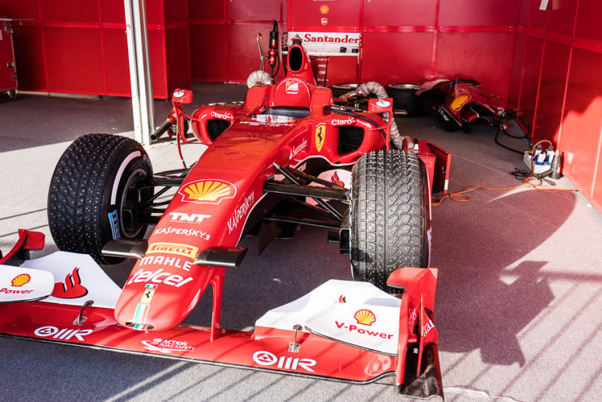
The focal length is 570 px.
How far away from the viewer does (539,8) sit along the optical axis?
6988 mm

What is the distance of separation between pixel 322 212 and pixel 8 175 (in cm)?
332

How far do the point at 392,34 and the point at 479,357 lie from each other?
6904mm

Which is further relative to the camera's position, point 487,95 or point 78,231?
point 487,95

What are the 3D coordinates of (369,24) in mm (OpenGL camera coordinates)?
(1039, 2682, -8756)

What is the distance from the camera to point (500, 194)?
4963mm

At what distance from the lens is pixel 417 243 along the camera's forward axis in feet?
8.88

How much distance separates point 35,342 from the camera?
104 inches

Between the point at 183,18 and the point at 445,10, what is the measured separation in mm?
4283

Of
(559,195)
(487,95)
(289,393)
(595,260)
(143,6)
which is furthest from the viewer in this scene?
(487,95)

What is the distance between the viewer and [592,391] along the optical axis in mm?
2464

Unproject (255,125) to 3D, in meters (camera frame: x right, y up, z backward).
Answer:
(-0.30, 0.49, -3.73)

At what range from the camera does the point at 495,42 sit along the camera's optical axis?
8.48m

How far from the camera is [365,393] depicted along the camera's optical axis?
2406 millimetres

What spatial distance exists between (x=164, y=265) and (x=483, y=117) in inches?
225

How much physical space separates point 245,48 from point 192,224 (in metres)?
9.09

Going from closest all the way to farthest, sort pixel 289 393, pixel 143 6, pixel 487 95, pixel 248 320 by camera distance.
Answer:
pixel 289 393 → pixel 248 320 → pixel 143 6 → pixel 487 95

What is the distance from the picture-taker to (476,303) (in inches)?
123

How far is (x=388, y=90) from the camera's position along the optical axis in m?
8.39

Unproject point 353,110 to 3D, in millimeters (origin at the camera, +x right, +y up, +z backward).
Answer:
(380, 657, -4200)

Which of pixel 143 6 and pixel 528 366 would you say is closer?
pixel 528 366

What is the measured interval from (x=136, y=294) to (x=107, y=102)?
7.59m

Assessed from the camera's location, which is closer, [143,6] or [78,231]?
[78,231]
